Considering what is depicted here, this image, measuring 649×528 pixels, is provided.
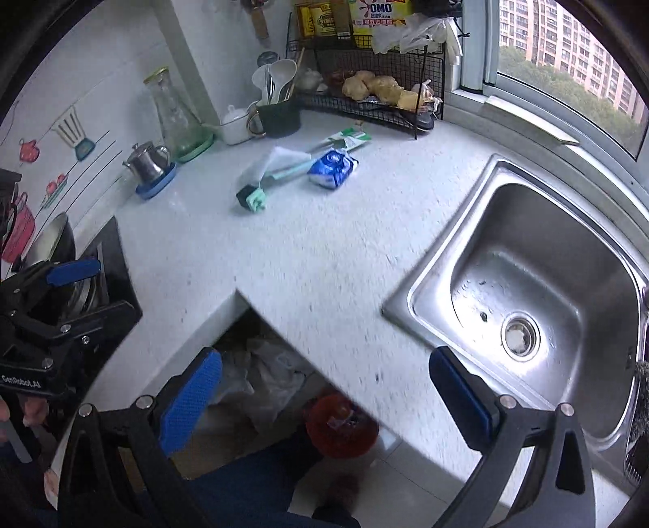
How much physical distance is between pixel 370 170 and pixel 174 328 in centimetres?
38.5

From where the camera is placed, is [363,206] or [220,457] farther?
[220,457]

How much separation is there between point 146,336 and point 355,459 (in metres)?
0.851

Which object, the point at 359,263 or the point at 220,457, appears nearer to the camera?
the point at 359,263

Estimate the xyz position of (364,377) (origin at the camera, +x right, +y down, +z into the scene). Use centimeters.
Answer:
(3.5, 9.7, 22.2)

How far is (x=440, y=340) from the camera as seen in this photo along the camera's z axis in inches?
8.77

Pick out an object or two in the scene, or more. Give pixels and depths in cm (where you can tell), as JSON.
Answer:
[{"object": "steel sink", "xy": [523, 293], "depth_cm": 41.0}, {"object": "stove", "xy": [93, 276]}, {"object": "red bin", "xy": [340, 423], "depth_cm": 77.4}, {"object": "blue snack packet", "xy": [332, 169], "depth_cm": 34.5}, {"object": "toothbrush package", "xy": [351, 139], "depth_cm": 40.4}]

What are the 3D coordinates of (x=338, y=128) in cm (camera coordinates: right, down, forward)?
(2.2, -33.2, 47.7)

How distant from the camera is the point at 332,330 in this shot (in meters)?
0.252

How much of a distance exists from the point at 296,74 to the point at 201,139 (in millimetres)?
298

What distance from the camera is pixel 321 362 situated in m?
0.237

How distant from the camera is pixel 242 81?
1.480 feet

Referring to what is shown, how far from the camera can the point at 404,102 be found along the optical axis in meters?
0.374

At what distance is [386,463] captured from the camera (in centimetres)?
72.1

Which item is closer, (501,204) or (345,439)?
(501,204)

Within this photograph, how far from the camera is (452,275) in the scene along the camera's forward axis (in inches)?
10.44

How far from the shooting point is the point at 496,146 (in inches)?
15.32

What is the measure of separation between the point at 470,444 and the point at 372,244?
26.0 centimetres
